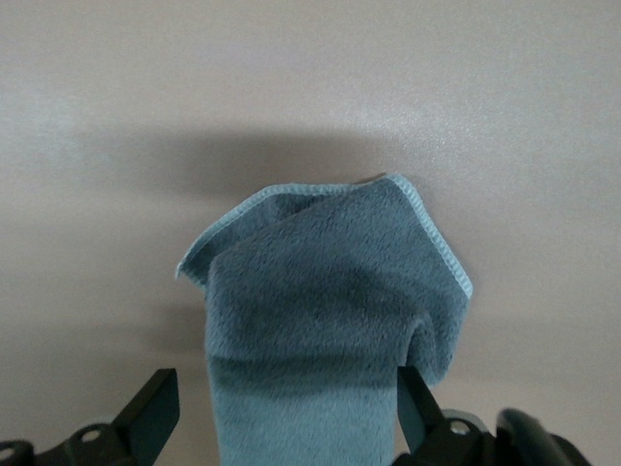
Q: How big is the depth gap between point [441, 386] and point [216, 352] (m)?
A: approx. 0.039 m
Q: How far apart are point [223, 262] and the towel at [324, 321] in real space, point to point (m)?
A: approx. 0.053 m
Q: Tell me how far into the scene the towel at [324, 321] sits, measured from the camera. [m]
A: approx. 0.170 m
Q: How far into the scene is point [223, 262], counting from the camera (m)?
A: approx. 0.170 m
Q: What's the distance from my viewpoint to point [25, 266] (m)?
A: approx. 0.209 m
